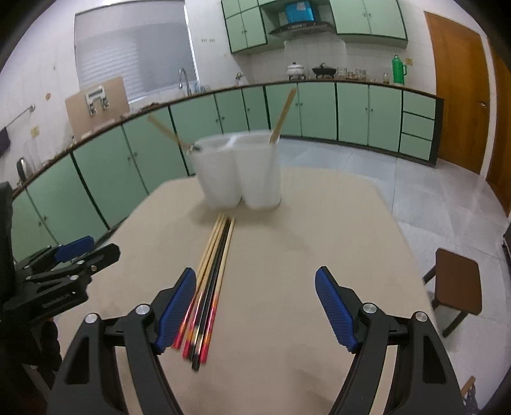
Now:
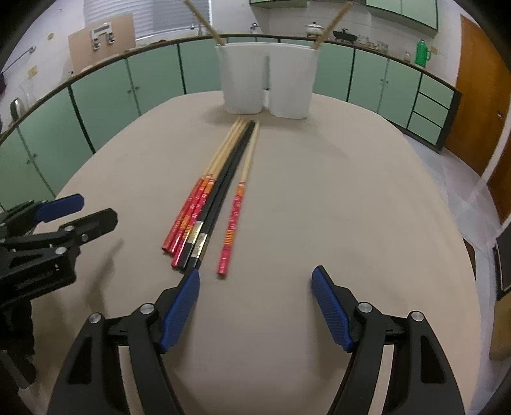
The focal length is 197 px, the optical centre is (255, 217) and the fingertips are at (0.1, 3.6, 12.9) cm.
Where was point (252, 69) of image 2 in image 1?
[224, 171]
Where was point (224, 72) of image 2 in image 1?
[200, 177]
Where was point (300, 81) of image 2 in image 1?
[266, 178]
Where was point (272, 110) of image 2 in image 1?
[247, 203]
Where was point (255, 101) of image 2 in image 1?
[232, 195]
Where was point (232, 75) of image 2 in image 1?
[208, 179]
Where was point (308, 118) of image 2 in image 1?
[280, 206]
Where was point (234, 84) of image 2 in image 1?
[211, 186]
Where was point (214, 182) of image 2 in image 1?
[202, 295]
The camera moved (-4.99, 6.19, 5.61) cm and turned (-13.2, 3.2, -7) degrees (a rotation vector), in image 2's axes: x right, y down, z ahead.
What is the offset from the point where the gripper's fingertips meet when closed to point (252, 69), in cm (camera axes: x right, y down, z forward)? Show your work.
Match in image 1: (224, 171)
Lens distortion: too large to triangulate
Depth ≈ 21.4 cm
Right of the camera ≈ -0.4 cm
Down from the camera ≈ -20.4 cm
From the fingertips = (right, down, depth) − fingertips = (-0.4, -20.4, 21.4) − (0.1, 3.6, 12.9) = (-0.5, -24.0, 8.5) cm
Would closing now pinch that exact spot? no
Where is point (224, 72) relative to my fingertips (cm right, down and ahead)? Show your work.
Match in image 1: (200, 177)
Lens distortion: too large to triangulate
Depth ≈ 22.3 cm
Right of the camera ≈ -4.4 cm
Down from the camera ≈ -20.7 cm
From the fingertips = (right, down, depth) − fingertips = (-4.4, -20.7, 22.3) − (0.1, 3.6, 12.9) = (-4.5, -24.3, 9.4) cm
Would closing now pinch that exact spot? no
